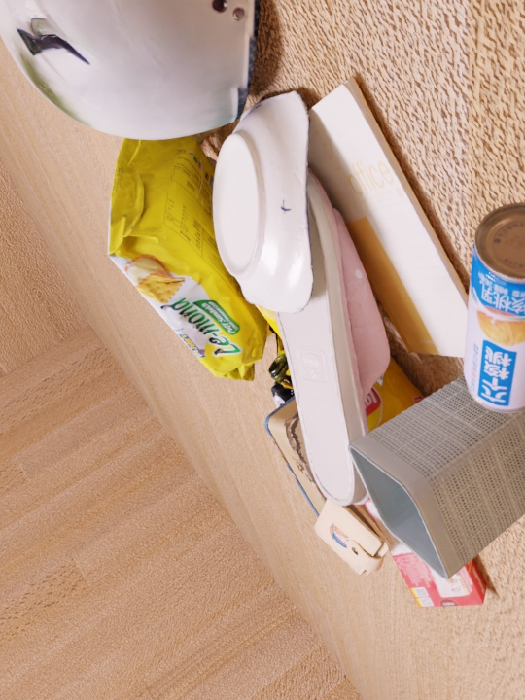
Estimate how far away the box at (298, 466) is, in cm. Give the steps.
Endpoints: (281, 405), (317, 517)
True size ≈ 13.4 cm
Apparent size = √((317 − 281)² + (517 − 405)²) = 118 px
Focal length ≈ 890 px
Distance = focal length × true size / apparent size = 890 × 13.4 / 118 = 101.1 cm
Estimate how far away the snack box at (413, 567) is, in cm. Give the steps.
Endpoints: (365, 510), (484, 580)
True size ≈ 14.0 cm
Apparent size = √((484 − 365)² + (580 − 510)²) = 138 px
Distance = focal length × true size / apparent size = 890 × 14.0 / 138 = 90.3 cm
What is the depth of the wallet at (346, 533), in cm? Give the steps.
Endpoints: (322, 507), (380, 566)
True size ≈ 8.8 cm
Apparent size = √((380 − 322)² + (566 − 507)²) = 83 px
Distance = focal length × true size / apparent size = 890 × 8.8 / 83 = 94.4 cm
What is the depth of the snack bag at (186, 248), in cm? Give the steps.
Endpoints: (138, 140), (220, 377)
True size ≈ 23.8 cm
Apparent size = √((220 − 138)² + (377 − 140)²) = 251 px
Distance = focal length × true size / apparent size = 890 × 23.8 / 251 = 84.4 cm
